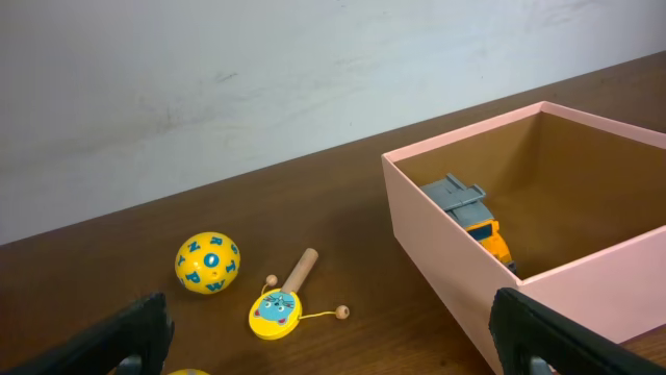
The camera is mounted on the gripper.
Horizontally, the wooden handle falls on this side of the gripper in the photo: left
In image coordinates, the one-eyed yellow ball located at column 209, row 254 lies on the following side of the gripper: left.
